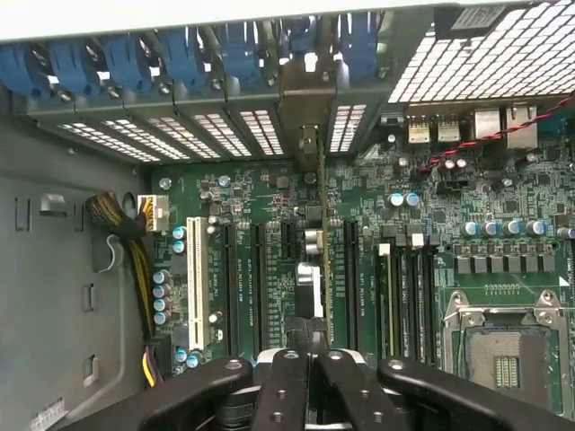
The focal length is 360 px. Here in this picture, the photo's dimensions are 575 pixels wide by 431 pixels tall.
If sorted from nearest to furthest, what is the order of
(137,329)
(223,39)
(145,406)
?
1. (145,406)
2. (223,39)
3. (137,329)

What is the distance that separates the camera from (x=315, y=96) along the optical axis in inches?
5.24

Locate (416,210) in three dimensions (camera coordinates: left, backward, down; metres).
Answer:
(-0.085, -0.232, -0.006)

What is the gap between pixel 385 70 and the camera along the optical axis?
12.7 cm

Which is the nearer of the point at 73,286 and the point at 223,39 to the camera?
the point at 223,39

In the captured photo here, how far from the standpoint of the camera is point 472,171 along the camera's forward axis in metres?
0.230

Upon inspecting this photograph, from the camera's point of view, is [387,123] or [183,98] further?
[387,123]

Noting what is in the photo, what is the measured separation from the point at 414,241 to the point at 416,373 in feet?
0.417

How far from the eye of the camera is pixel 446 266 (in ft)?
0.753

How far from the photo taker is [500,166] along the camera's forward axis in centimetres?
22.9

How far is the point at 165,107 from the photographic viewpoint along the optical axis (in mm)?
139

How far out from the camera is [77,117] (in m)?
0.145

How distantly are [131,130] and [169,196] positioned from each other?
8.4 cm

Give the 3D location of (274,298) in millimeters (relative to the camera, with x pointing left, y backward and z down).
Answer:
(8, -238, 53)

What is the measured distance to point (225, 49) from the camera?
0.392 feet

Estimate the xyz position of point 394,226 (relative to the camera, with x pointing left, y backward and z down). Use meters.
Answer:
(-0.070, -0.230, 0.004)

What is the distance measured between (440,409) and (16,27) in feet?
0.500

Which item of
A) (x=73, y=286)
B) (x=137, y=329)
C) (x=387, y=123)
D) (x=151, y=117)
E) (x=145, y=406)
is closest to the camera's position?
(x=145, y=406)

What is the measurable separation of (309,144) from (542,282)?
0.577ft

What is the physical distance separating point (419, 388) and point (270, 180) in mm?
171

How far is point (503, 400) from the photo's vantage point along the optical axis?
0.082 metres

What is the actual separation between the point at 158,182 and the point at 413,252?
0.179m

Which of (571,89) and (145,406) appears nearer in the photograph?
(145,406)
